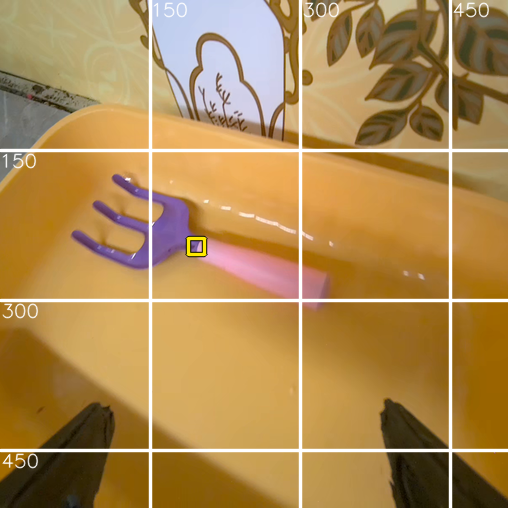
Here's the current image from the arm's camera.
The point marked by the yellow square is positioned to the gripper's left.
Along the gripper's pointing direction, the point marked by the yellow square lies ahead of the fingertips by 14.6 cm.
